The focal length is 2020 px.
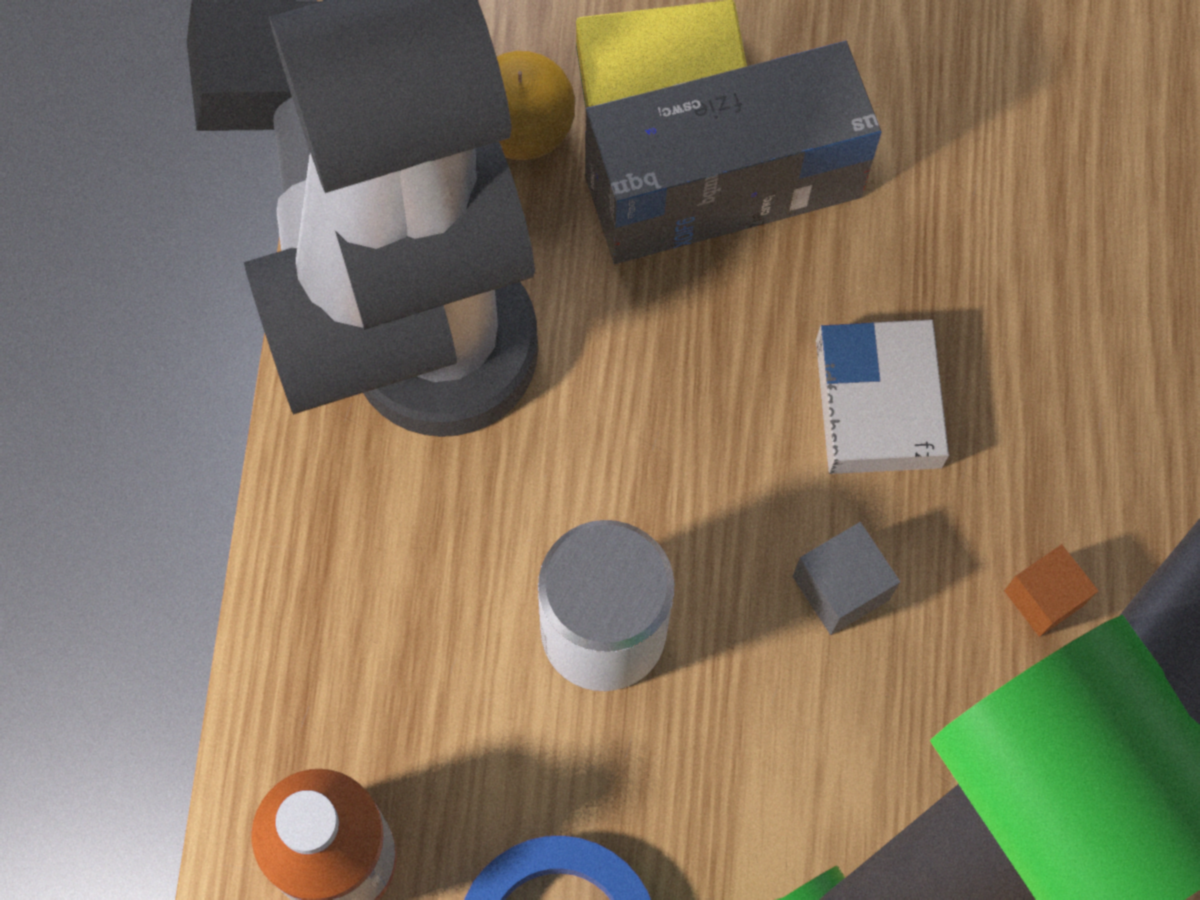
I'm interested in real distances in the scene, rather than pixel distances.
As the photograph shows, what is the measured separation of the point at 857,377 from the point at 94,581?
3.303ft

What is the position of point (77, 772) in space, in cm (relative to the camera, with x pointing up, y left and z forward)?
(-30.5, 49.5, 191.3)

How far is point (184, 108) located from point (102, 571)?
510mm

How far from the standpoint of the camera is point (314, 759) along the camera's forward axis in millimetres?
1172

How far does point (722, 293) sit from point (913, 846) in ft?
1.921

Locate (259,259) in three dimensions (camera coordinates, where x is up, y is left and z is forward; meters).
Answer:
(0.104, 0.187, 1.108)

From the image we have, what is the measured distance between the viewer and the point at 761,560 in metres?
1.214

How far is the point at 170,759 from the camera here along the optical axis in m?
1.918

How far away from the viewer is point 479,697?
118.5 cm

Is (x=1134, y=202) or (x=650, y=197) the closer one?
(x=650, y=197)

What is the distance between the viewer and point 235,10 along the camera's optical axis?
1.152 meters

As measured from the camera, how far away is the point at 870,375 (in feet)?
4.017

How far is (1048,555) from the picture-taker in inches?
46.50

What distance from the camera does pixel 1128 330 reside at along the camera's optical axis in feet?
4.150

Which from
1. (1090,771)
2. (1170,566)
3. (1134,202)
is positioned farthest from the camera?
(1134,202)

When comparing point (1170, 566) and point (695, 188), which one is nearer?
point (1170, 566)

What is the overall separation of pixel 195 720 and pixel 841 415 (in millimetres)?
934
